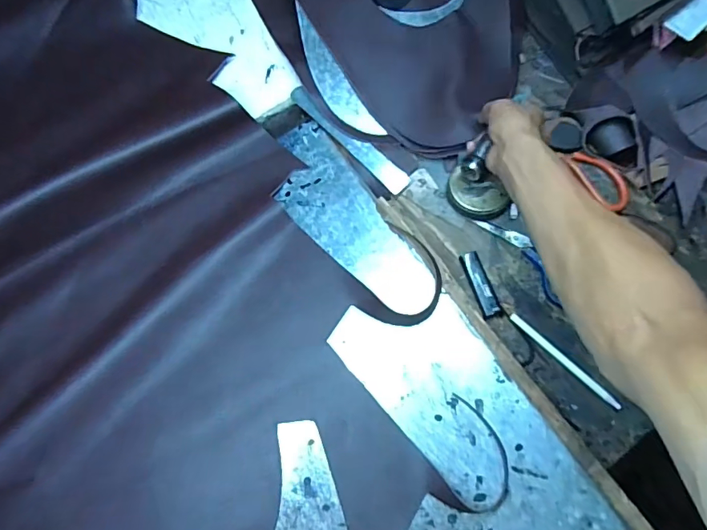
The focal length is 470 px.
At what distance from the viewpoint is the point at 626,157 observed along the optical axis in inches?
23.50

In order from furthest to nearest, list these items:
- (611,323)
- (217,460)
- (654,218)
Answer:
(654,218)
(217,460)
(611,323)

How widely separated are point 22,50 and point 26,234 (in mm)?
283

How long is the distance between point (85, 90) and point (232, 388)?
0.456 meters

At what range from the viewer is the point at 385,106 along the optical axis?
0.605m

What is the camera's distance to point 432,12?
2.128 feet

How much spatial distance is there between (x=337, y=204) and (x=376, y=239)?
0.068 meters

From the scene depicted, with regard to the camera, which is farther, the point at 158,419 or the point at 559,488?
the point at 158,419

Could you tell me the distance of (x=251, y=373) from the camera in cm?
52.0

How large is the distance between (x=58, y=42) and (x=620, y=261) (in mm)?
737

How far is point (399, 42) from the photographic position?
633 millimetres

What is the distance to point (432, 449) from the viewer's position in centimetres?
48.0

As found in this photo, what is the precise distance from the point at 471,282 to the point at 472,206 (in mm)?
92

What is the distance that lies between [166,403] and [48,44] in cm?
51.7

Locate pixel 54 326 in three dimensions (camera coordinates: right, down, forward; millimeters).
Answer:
(-355, 73, 553)

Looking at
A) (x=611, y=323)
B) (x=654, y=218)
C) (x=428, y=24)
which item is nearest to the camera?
(x=611, y=323)

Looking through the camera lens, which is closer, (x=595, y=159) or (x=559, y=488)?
(x=559, y=488)

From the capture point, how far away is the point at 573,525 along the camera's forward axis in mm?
439

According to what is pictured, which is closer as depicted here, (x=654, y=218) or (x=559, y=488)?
(x=559, y=488)

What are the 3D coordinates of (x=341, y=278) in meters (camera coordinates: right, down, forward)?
(-0.015, 0.016, 0.549)

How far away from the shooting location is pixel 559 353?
520 millimetres

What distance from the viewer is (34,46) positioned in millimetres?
635

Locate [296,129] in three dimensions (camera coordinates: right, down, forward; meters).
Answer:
(-0.076, -0.180, 0.618)
